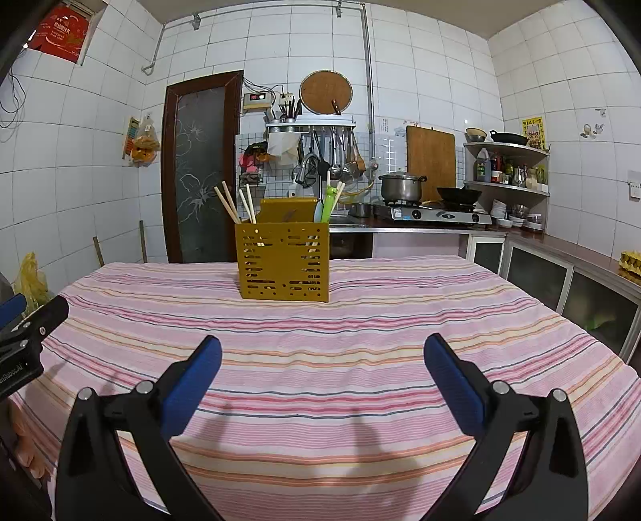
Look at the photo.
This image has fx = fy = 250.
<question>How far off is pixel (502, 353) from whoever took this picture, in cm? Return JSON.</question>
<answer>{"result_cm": 22.1}</answer>
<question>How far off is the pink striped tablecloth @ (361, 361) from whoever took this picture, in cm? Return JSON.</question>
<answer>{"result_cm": 24.9}</answer>
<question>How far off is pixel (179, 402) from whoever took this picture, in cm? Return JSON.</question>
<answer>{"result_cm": 6.3}</answer>
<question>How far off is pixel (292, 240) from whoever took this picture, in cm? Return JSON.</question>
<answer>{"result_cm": 37.8}</answer>
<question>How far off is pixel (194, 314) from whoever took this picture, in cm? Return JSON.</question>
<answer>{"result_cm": 34.3}</answer>
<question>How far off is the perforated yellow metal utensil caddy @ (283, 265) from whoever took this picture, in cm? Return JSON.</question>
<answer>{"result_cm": 39.0}</answer>
